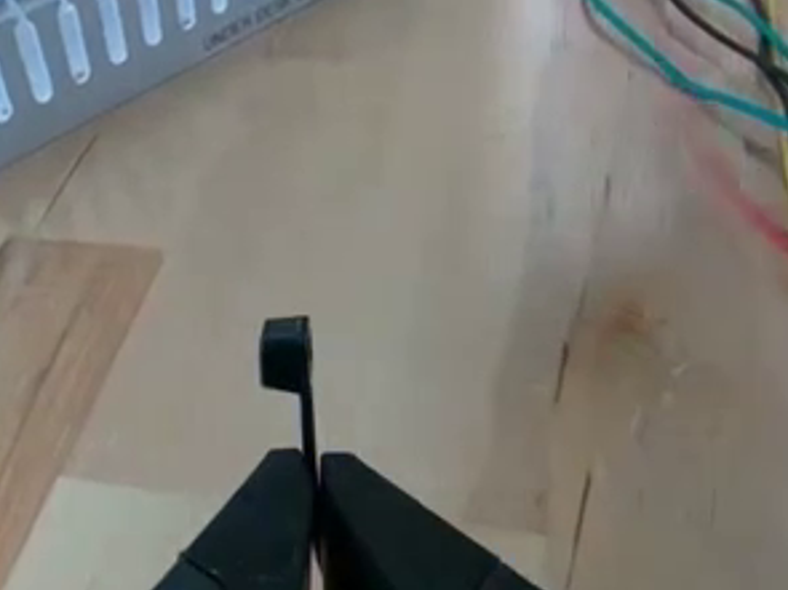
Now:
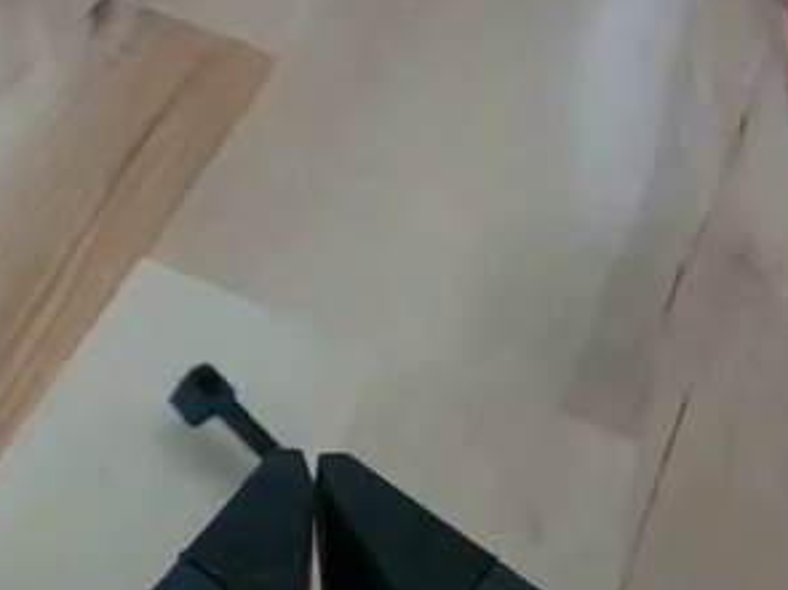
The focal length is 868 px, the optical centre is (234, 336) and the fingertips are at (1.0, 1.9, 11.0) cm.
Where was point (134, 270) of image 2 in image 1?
[53, 491]
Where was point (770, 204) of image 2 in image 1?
[642, 262]
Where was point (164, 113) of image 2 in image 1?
[66, 332]
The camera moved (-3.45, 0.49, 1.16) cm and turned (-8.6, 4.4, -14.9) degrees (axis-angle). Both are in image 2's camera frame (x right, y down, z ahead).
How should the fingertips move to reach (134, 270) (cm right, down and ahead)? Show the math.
Match in image 1: (53, 491)
Lens distortion: small
Corrected for the turn = (53, 491) rotated by (8.6, -4.4, 14.9) degrees = (-32, 302)
Shift in x = -32 - 134 = -166 px
Pixels from centre = -32 - 234 = -266 px
Depth = (focal length * move right - pixels from centre * move ahead) / shift = (868 * (-3.45) - (-266) * 1.16) / (-166) = (-2994.6 - (-308.56)) / (-166) = -2686.04 / (-166) = 16.2 cm
Right of the camera = (x - centre x) * depth / focal length = (134 - 234) * 16.2 / 868 = -1.9 cm
Down from the camera = (y - centre y) * depth / focal length = (270 - 336) * 16.2 / 868 = -1.2 cm
From the fingertips = (right, down, depth) - fingertips = (-1.9, -1.2, 16.2) - (1.0, 1.9, 11.0) = (-2.9, -3.1, 5.2) cm
Between the fingers? no
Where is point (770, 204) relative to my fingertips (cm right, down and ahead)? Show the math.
Match in image 1: (642, 262)
Lens distortion: small
Corrected for the turn = (642, 262) rotated by (8.6, -4.4, 14.9) degrees = (591, 233)
Shift in x = 591 - 770 = -179 px
Pixels from centre = 591 - 234 = 357 px
Depth = (focal length * move right - pixels from centre * move ahead) / shift = (868 * (-3.45) - 357 * 1.16) / (-179) = (-2994.6 - 414.12) / (-179) = -3408.72 / (-179) = 19.0 cm
Right of the camera: about 11.9 cm
Down from the camera: about -2.9 cm
From the fingertips = (right, down, depth) - fingertips = (11.9, -2.9, 19.0) - (1.0, 1.9, 11.0) = (10.9, -4.8, 8.0) cm
Between the fingers? no
